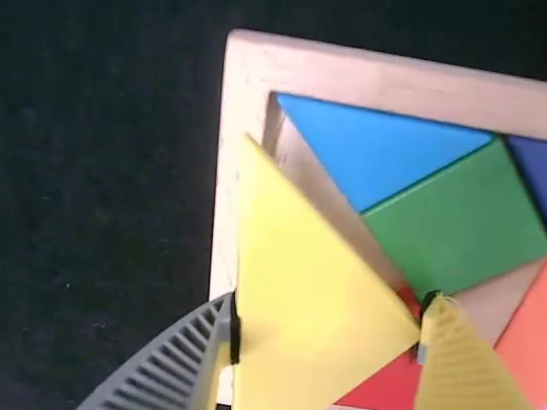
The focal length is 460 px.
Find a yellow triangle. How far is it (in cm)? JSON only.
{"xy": [323, 323], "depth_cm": 11.5}
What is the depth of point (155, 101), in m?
0.111
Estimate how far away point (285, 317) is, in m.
0.115
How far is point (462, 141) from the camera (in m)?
0.105
